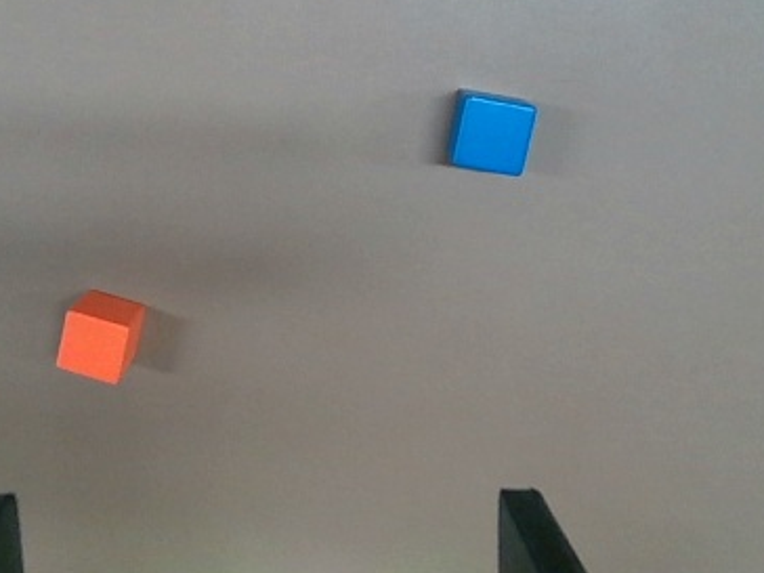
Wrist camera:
A mislabeled point sits on the small matte crimson red cube at (101, 332) although it was supposed to mark the blue block at (492, 126). Is the mistake an offset to the left or right?
(A) right
(B) left
(B)

To push the small matte crimson red cube at (101, 332) off the nearer of the photo's left and right edges, which side of it do I poke, left or right?
(A) left
(B) right
(B)

